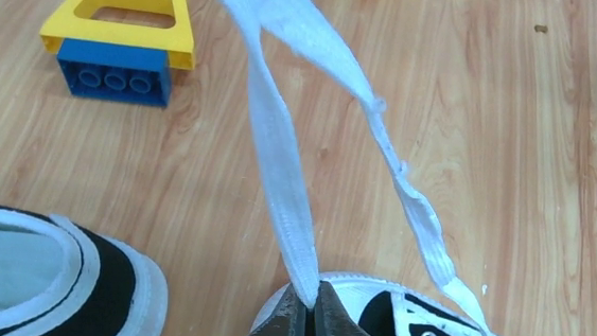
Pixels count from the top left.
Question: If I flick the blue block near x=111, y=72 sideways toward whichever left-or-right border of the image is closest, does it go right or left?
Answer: Left.

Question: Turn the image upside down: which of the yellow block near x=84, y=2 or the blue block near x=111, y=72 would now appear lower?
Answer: The yellow block.

